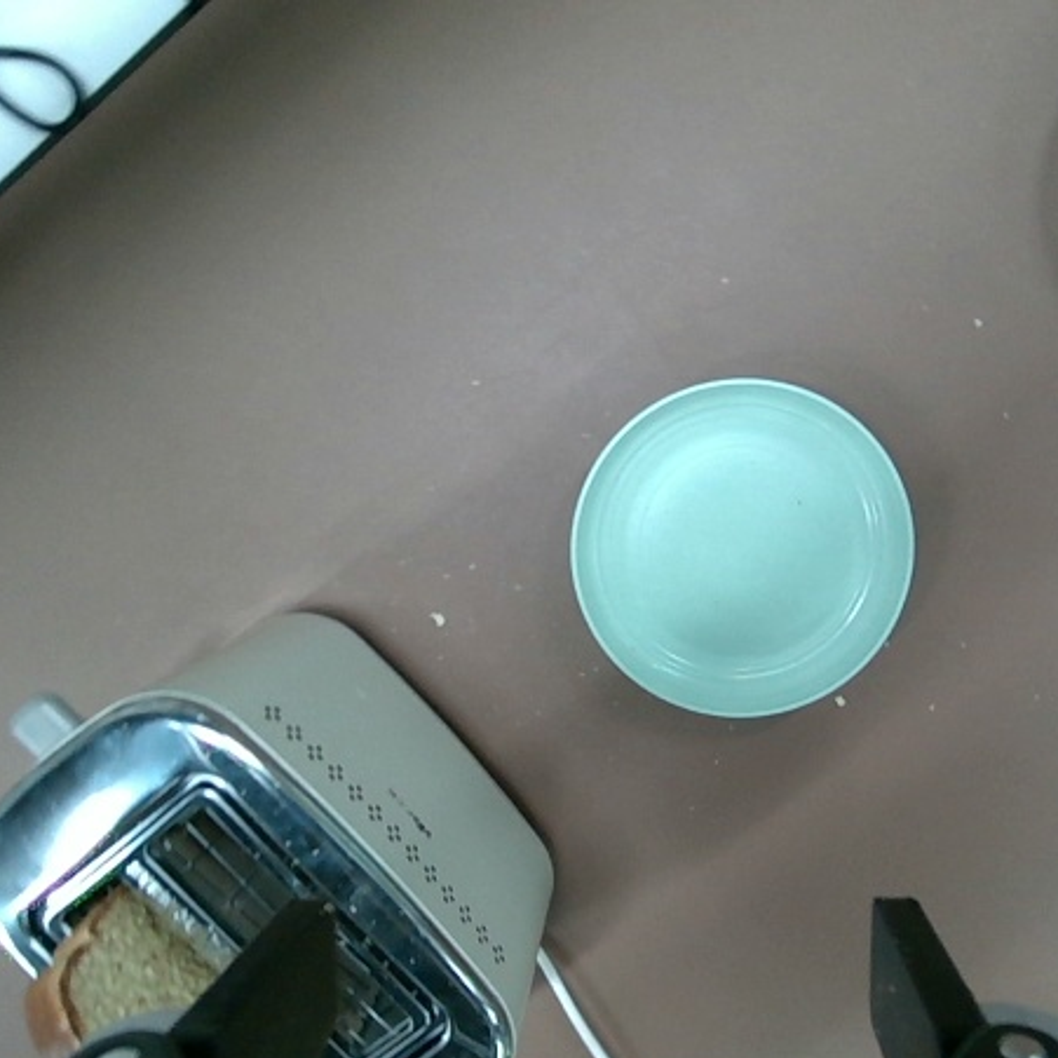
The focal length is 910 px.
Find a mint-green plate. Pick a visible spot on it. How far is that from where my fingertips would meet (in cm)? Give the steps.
Where the fingertips would meet: pixel (608, 915), depth ≈ 16.4 cm
Mint-green plate: pixel (742, 521), depth ≈ 54.3 cm
Ahead = object depth - fingertip depth = 54.3 - 16.4 = 37.9 cm
Right of the fingertips ≈ 5.6 cm
Down from the fingertips ≈ -9.2 cm
Total distance = √(ahead² + right² + down²) = √(37.9² + 5.6² + (-9.2)²) = 39.4 cm
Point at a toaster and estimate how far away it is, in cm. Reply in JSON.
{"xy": [277, 775], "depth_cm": 39.1}
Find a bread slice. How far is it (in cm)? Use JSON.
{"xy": [123, 967], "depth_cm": 38.7}
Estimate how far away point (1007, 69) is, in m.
0.501
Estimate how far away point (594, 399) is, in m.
0.535
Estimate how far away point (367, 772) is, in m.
0.443
